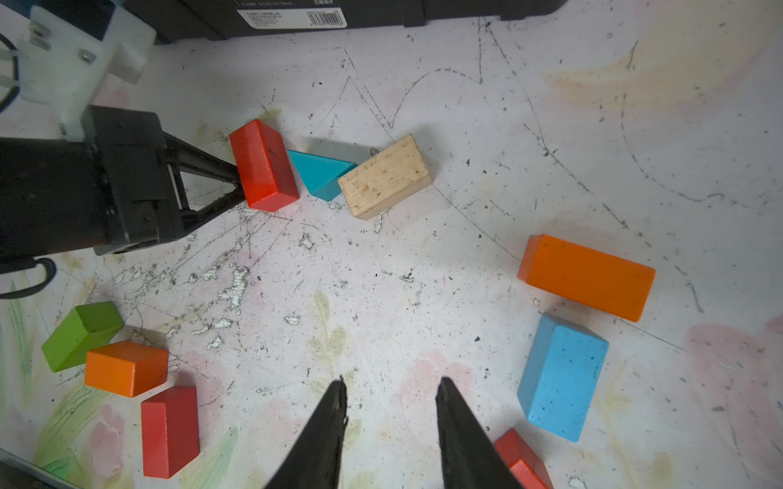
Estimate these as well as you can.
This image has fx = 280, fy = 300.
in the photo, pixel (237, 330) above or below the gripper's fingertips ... Above.
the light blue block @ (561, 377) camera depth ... 16.0 centimeters.
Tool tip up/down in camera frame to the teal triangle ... Up.
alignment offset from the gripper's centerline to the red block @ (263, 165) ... Left 9.7 centimeters / up 4.2 centimeters.
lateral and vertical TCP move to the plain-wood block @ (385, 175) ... Left 0.3 centimeters / up 4.1 centimeters.
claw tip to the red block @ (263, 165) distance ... 18.2 centimeters.
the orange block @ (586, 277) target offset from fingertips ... Right 11.3 centimeters / up 0.0 centimeters / forward 7.0 centimeters.
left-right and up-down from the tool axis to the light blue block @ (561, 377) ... Right 10.0 centimeters / down 5.0 centimeters.
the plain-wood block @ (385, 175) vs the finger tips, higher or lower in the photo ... Higher.
